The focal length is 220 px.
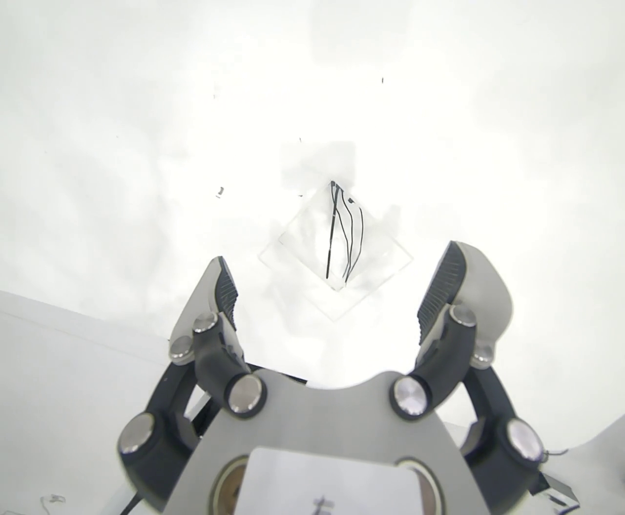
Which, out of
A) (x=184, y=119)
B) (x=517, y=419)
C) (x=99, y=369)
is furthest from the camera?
(x=99, y=369)

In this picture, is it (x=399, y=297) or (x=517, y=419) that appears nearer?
(x=517, y=419)

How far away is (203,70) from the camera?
0.173m

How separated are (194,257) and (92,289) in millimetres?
144

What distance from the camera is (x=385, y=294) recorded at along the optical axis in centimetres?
23.3

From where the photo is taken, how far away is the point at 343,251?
0.718 feet

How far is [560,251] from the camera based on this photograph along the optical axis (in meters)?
0.201

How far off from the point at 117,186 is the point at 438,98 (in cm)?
29.9

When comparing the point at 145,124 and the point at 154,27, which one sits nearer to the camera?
the point at 154,27

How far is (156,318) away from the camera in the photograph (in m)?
0.269

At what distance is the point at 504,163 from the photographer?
0.179 m

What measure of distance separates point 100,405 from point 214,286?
2201 millimetres

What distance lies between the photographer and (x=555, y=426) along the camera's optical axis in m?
0.280

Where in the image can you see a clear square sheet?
(385, 266)

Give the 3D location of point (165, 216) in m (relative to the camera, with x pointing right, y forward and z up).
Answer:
(-0.167, 0.220, 0.025)

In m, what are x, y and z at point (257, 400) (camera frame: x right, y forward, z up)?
(-0.018, 0.053, -0.039)

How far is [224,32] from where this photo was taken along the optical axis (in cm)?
16.3

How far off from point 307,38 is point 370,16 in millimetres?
47
